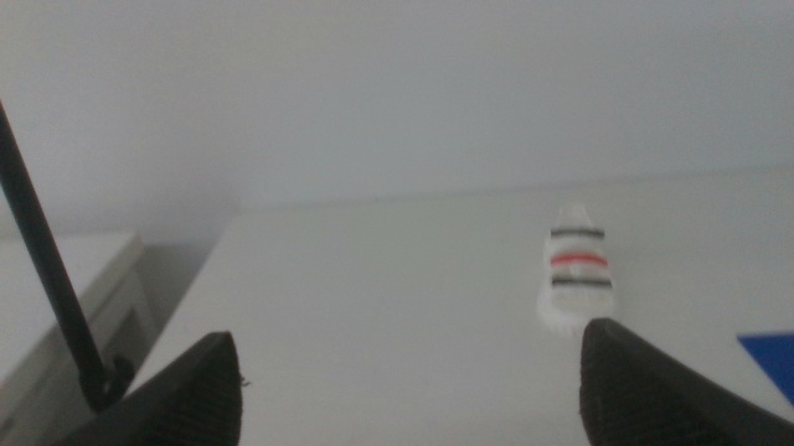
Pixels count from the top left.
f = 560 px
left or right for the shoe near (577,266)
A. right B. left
A.

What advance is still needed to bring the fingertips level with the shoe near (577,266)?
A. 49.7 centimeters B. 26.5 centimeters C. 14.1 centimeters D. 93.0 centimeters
B.

